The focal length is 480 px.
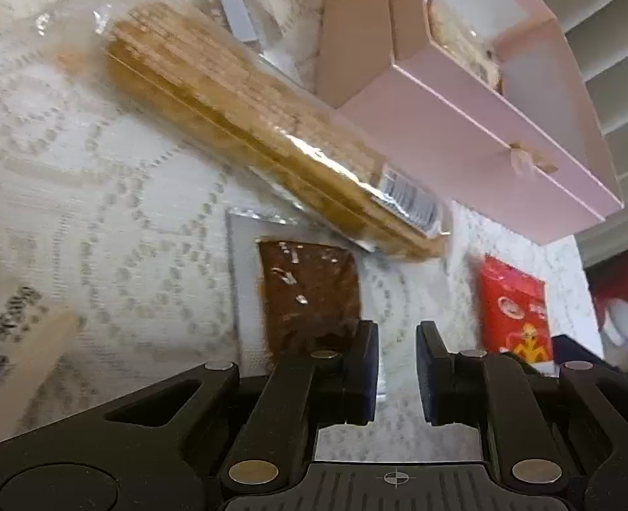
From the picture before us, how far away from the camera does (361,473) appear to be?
6.3 centimetres

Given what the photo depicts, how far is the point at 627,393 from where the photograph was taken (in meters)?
0.07

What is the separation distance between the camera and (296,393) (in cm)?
8.6

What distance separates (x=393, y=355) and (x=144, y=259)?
0.345 feet

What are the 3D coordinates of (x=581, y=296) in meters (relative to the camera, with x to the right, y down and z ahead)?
(0.207, 0.036, 0.335)

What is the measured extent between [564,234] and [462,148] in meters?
0.14

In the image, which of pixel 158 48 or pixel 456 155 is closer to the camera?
pixel 158 48

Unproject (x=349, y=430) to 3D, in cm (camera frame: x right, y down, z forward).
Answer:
(1.1, 6.3, 16.6)

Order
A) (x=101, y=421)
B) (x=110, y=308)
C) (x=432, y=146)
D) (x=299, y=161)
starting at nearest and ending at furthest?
1. (x=101, y=421)
2. (x=110, y=308)
3. (x=299, y=161)
4. (x=432, y=146)

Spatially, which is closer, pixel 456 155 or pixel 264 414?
pixel 264 414

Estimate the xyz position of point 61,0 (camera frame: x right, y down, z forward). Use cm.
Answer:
(-9.8, -8.9, 14.1)

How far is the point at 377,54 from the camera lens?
0.19 m

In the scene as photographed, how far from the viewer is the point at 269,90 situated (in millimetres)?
154

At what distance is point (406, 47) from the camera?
17.5 centimetres

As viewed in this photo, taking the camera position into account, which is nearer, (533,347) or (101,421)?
(101,421)

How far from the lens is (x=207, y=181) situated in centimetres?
16.5

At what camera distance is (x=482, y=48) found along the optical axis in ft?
1.05

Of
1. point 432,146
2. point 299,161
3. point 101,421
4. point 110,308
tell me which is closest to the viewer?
point 101,421

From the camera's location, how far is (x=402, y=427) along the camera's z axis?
0.592 ft

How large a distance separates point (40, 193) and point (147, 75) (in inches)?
1.91

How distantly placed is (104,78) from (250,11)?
3.11 inches

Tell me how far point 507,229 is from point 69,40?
0.27 metres

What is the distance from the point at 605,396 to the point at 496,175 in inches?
6.95
